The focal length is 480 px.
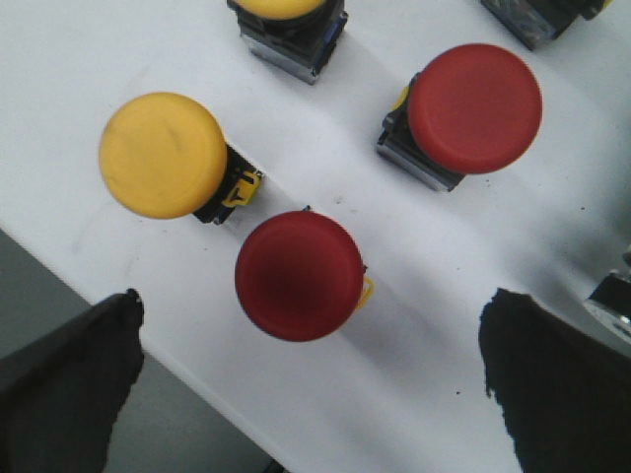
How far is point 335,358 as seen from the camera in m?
0.21

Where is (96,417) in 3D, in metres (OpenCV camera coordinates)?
(-0.038, 0.035, 0.084)

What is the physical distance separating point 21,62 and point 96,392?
191 mm

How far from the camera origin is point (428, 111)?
141 mm

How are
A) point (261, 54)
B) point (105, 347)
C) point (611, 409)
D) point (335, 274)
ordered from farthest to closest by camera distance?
point (261, 54), point (335, 274), point (105, 347), point (611, 409)

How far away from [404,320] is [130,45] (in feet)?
0.56

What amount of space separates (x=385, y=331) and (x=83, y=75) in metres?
0.18

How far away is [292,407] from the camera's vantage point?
0.21 metres

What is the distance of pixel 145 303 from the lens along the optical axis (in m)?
0.21

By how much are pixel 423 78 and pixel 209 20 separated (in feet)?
0.39

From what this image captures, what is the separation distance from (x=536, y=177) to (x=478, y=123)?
0.289 feet

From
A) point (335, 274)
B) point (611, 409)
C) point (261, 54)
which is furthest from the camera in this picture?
point (261, 54)

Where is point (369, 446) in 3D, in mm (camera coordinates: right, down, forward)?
(23, 101, 213)

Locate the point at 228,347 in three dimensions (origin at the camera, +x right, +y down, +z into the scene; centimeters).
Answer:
(-3.9, 5.9, 21.4)

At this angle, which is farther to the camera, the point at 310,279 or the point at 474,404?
the point at 474,404

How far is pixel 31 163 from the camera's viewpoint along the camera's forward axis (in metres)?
0.22

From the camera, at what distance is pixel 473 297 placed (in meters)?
0.21

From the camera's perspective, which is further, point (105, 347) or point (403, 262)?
point (403, 262)

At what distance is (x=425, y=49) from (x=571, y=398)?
0.17m

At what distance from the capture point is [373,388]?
21.3cm

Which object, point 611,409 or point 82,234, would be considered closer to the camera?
point 611,409

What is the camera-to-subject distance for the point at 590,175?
211 millimetres

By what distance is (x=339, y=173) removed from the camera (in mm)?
214
